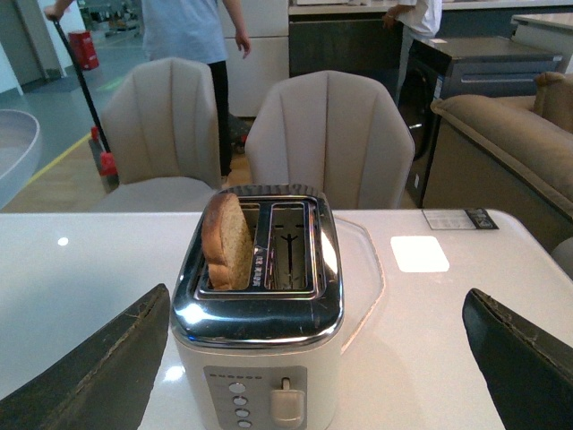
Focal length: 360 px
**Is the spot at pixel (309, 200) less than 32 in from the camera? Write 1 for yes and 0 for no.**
1

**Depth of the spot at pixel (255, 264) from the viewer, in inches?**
13.4 in

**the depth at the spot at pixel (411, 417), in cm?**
40.5 cm

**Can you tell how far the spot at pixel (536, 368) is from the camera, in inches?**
2.9 in

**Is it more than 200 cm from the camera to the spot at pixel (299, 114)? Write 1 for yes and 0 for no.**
0

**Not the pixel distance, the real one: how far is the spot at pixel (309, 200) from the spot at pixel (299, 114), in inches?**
28.4 in

